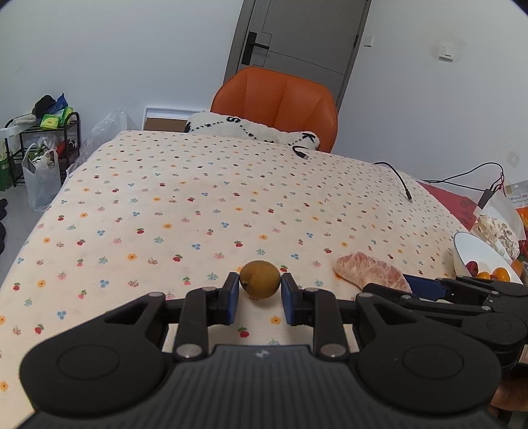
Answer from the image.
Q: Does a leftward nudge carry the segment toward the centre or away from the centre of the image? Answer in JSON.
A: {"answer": "toward the centre"}
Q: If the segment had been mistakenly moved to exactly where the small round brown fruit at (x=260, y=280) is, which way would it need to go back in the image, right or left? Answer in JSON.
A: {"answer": "right"}
